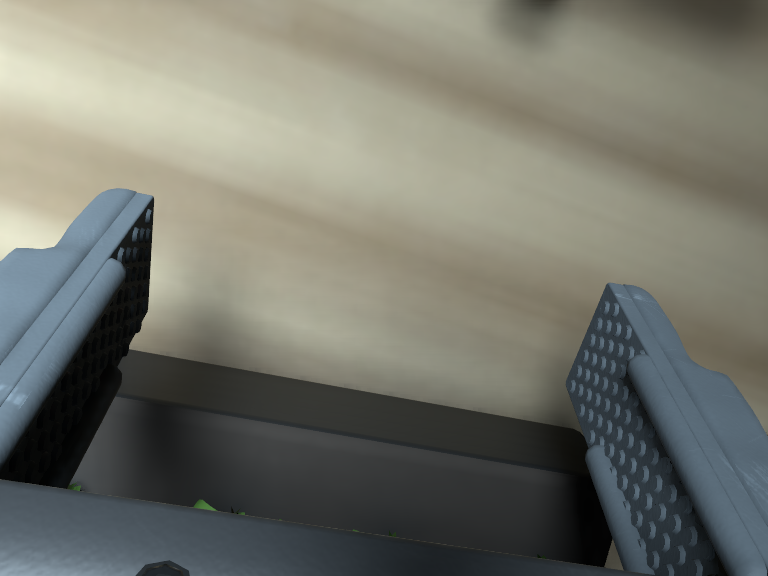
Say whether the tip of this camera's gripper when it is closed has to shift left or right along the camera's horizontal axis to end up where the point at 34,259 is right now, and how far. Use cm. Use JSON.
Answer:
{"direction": "left", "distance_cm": 5.3}

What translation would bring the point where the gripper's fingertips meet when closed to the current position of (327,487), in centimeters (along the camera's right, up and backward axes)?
(-1.2, -4.9, -2.6)

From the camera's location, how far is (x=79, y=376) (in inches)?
4.38

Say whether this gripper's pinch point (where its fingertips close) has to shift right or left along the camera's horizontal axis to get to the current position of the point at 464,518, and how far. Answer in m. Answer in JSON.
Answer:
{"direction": "right", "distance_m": 0.023}

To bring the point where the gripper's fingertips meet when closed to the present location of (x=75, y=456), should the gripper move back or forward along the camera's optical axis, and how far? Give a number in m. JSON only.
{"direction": "back", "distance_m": 0.043}

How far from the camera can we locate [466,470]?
18.2 centimetres

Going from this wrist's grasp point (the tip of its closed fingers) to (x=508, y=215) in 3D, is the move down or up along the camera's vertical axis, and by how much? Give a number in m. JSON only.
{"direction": "up", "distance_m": 0.023}

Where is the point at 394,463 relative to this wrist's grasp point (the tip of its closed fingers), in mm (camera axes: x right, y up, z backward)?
(5, -43, -26)

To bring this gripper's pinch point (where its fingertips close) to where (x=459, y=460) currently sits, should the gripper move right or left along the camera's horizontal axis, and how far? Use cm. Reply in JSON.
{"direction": "right", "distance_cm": 2.1}

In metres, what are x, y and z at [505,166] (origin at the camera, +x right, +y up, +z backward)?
(0.035, 0.035, -0.206)

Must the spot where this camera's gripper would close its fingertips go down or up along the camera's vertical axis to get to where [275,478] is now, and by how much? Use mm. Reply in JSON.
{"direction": "down", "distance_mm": 46}

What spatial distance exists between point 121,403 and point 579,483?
4.61 inches

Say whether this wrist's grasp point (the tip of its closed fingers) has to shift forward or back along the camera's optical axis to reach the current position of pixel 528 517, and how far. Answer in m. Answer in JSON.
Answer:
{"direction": "forward", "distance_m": 0.032}

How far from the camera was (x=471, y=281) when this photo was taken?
0.697ft

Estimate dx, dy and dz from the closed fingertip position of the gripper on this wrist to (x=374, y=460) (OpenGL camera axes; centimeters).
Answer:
(0.0, -4.2, -2.6)

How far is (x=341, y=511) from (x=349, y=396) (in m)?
0.036

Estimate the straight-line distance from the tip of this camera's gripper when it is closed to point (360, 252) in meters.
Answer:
0.057

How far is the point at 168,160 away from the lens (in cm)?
20.0

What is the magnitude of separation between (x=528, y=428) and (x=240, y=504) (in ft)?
0.284

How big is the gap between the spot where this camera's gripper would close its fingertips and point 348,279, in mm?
57
